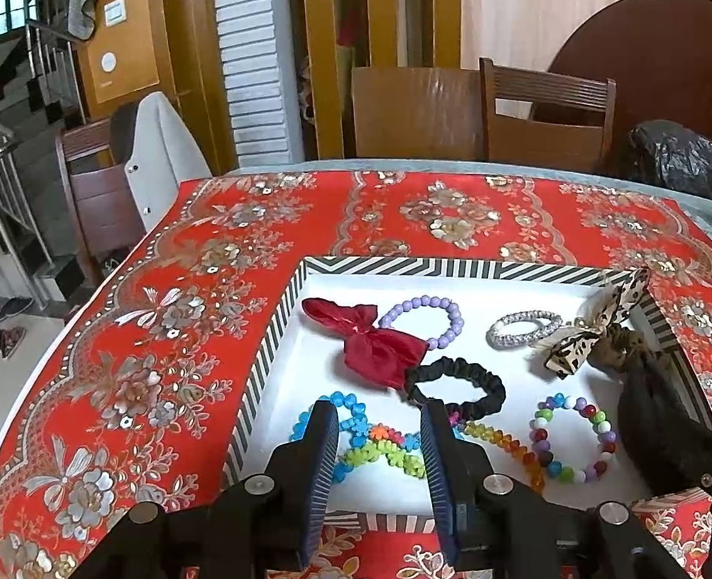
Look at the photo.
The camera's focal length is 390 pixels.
[INFO] lens-to-black scrunchie seen at column 456, row 387 distance: 271 mm
[INFO] lens-to-pixel column 509, row 297 distance: 340 mm
[INFO] lens-to-red bow seen at column 375, row 343 distance: 285 mm
[INFO] lens-to-pixel column 337, row 335 distance: 322 mm
[INFO] lens-to-red floral cloth seen at column 142, row 368 distance: 311 mm
[INFO] lens-to-pixel column 519, row 44 distance: 931 mm
[INFO] the brown scrunchie seen at column 589, row 340 depth (from camera): 269 mm
